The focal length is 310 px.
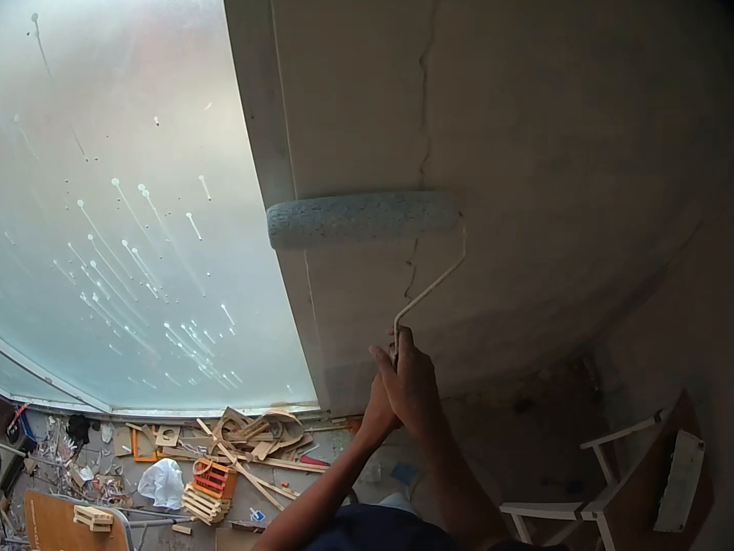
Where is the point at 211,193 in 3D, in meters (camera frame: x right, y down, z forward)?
(-0.222, -0.122, 0.401)

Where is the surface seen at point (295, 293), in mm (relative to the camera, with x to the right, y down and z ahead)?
(-127, 31, 547)

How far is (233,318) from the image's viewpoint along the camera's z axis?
0.689m

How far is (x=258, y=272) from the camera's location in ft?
1.862

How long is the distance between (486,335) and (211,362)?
0.866m

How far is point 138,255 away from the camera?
0.456 m

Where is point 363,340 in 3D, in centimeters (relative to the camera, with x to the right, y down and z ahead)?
(-0.7, 14.3, 68.0)

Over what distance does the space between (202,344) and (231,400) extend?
0.657 meters

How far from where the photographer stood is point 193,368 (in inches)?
35.31

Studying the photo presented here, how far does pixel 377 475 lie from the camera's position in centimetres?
125.8

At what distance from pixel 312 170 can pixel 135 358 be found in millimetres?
893

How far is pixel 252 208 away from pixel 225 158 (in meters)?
0.097

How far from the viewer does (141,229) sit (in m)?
0.416

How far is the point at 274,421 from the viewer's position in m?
1.320

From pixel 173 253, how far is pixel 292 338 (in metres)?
0.422

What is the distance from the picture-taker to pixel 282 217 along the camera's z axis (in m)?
0.332

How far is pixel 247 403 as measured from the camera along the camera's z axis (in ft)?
4.362
